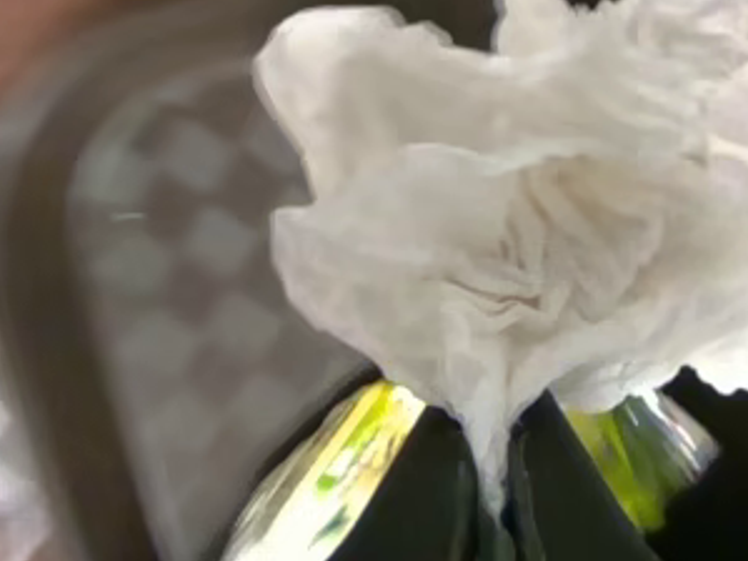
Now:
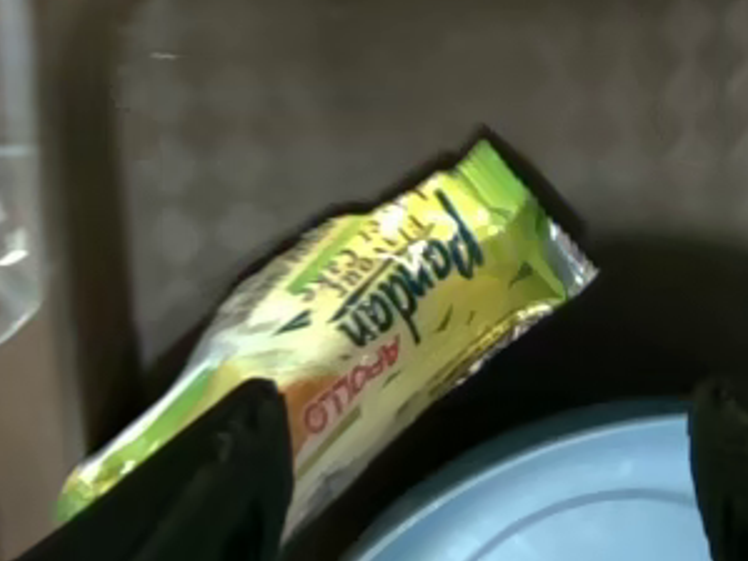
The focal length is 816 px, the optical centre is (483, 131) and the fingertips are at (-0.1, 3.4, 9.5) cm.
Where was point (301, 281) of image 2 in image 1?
[330, 472]
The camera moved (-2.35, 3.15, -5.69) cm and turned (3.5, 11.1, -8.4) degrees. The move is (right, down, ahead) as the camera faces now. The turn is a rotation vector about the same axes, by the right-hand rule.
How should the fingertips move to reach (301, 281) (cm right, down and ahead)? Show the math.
Match in image 1: (330, 472)
Lens distortion: small
Without the rotation = (330, 472) rotated by (-3.5, -11.1, 8.4) degrees = (93, 516)
Parallax in y = 516 - 281 = 235 px
Pixels from centre = 516 - 131 = 385 px
Depth = (focal length · move down - pixels from centre · move ahead) / parallax = (816 · 3.15 - 385 · (-5.69)) / 235 = (2570.4 - (-2190.65)) / 235 = 4761.05 / 235 = 20.3 cm
Right of the camera = (x - centre x) · depth / focal length = (301 - 483) · 20.3 / 816 = -4.5 cm
Down from the camera = (y - centre y) · depth / focal length = (281 - 131) · 20.3 / 816 = 3.7 cm
From the fingertips = (right, down, depth) - fingertips = (-4.5, 3.7, 20.3) - (-0.1, 3.4, 9.5) = (-4.4, 0.3, 10.8) cm
If I closed now, would that point be between the fingertips? no
